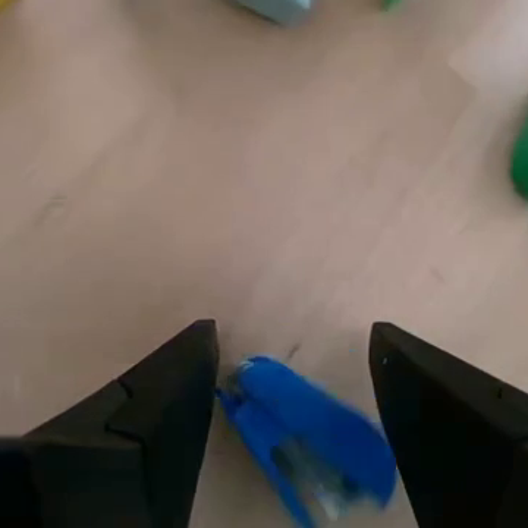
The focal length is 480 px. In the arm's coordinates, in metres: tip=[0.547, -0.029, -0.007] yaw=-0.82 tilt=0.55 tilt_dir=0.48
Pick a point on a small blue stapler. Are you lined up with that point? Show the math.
Small blue stapler: at (319, 448)
Spot straight below the gripper: (295, 344)
Gap right in the image ~ 0.003 m
Gap up in the image ~ -0.022 m
Image right, in the arm's axes = (cos(yaw), sin(yaw)) = (cos(-0.82), sin(-0.82)) = (0.682, -0.731)
Image up, in the arm's axes = (-sin(yaw), cos(yaw)) = (0.731, 0.682)
Move = gap right * image right + gap up * image up = 0.003 * (0.682, -0.731) + (-0.022) * (0.731, 0.682) = (-0.014, -0.017) m
Target = tip + move = (0.547, -0.029) + (-0.014, -0.017) = (0.533, -0.046) m
Distance to move = sqrt((-0.014)**2 + (-0.017)**2) = 0.022 m
Lined up (within 0.02 m)? 0.022 >= 0.02, so no
